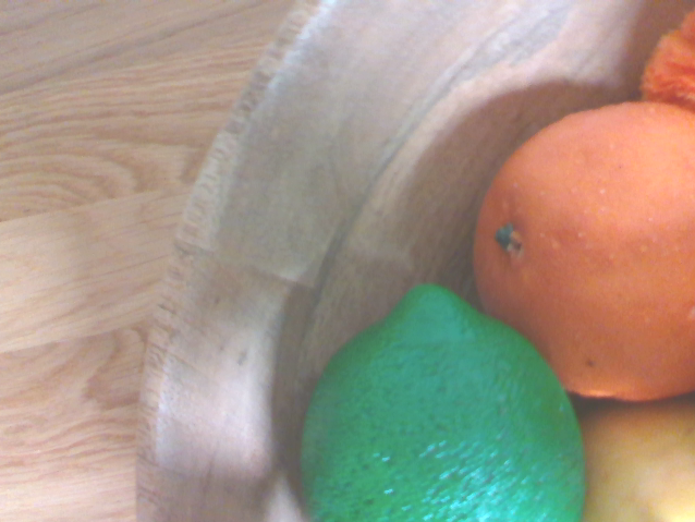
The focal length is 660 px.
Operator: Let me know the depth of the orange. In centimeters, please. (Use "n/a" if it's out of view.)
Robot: 15.0 centimeters
